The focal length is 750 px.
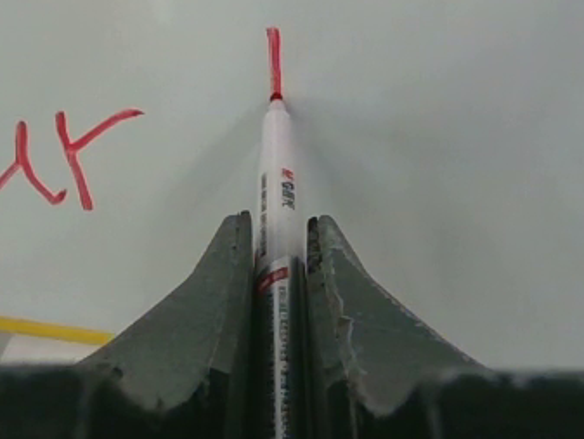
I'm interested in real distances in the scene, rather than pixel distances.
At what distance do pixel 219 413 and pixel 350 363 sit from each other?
0.014 meters

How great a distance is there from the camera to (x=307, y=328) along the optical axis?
114mm

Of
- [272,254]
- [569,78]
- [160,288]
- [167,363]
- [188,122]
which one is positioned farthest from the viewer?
[160,288]

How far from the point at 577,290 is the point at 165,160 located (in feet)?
0.422

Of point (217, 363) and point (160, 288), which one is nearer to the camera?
point (217, 363)

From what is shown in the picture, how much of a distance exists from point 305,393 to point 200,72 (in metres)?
0.127

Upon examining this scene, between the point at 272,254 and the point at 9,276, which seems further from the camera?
the point at 9,276

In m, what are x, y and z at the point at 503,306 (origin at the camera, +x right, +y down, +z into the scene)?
(0.064, 0.026, 0.231)

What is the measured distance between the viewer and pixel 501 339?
238 mm

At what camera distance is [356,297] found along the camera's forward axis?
101 mm

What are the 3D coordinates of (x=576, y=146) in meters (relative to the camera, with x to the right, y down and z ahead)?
(0.077, -0.020, 0.201)

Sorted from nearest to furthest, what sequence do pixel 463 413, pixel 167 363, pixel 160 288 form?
pixel 463 413 → pixel 167 363 → pixel 160 288

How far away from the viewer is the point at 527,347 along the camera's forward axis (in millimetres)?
238

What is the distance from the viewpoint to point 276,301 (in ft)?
0.386

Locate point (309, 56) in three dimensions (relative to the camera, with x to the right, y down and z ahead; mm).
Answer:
(5, -44, 200)

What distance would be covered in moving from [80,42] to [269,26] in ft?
0.182

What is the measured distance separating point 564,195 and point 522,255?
0.075ft

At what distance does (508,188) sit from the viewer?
0.692 feet

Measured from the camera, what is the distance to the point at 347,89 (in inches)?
8.00

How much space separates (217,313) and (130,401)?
0.053 metres

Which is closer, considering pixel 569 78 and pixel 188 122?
pixel 569 78

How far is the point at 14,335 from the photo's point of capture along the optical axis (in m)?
0.296

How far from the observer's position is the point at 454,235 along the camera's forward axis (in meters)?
0.221
